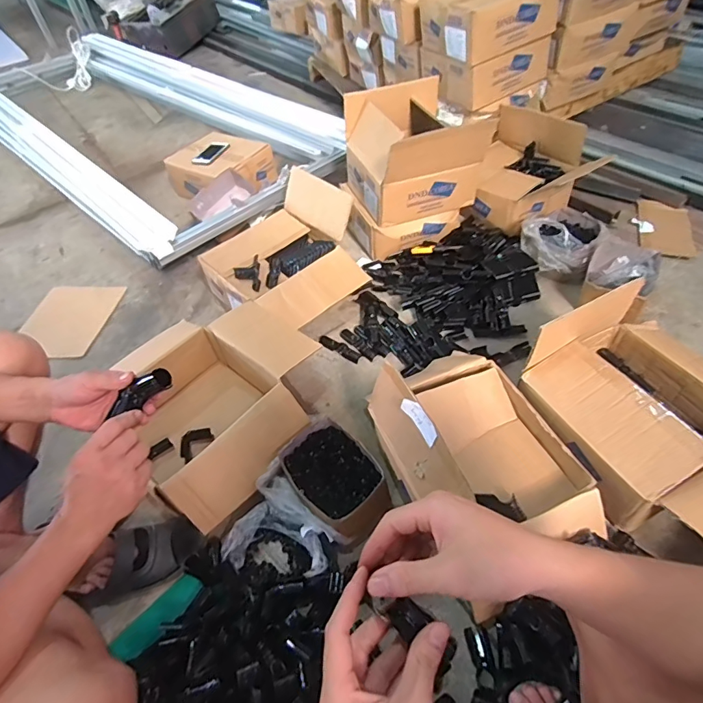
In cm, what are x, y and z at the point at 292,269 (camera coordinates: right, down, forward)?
(-16.2, -22.6, 125.0)

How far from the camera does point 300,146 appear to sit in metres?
1.730

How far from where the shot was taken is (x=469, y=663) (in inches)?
27.42

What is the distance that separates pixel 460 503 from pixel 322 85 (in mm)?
2319

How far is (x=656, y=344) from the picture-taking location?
3.075 feet

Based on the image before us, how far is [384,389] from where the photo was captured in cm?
83.8

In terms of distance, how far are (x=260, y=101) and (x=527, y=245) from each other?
135.2cm

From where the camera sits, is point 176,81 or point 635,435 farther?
point 176,81

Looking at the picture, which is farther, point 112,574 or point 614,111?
point 614,111

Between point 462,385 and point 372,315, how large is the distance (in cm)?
39.4

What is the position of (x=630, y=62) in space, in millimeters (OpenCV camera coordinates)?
(1025, -1063, 1668)

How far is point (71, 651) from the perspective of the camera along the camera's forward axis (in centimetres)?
50.1

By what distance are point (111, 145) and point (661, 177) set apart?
2242 mm

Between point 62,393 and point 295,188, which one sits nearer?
point 62,393

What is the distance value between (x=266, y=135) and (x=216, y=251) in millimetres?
843

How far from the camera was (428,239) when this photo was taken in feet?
4.500

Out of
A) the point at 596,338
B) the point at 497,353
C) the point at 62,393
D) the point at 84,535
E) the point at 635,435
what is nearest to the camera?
the point at 84,535

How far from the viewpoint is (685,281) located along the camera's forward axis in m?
1.220

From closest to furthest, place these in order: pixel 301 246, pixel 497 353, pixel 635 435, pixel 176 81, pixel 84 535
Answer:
1. pixel 84 535
2. pixel 635 435
3. pixel 497 353
4. pixel 301 246
5. pixel 176 81

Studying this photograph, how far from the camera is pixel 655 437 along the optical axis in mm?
763

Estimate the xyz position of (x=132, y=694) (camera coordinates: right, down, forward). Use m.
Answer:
(-0.243, 0.380, 0.503)

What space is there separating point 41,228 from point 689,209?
7.306 ft

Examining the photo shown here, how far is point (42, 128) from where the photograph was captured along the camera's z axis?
177.5 centimetres
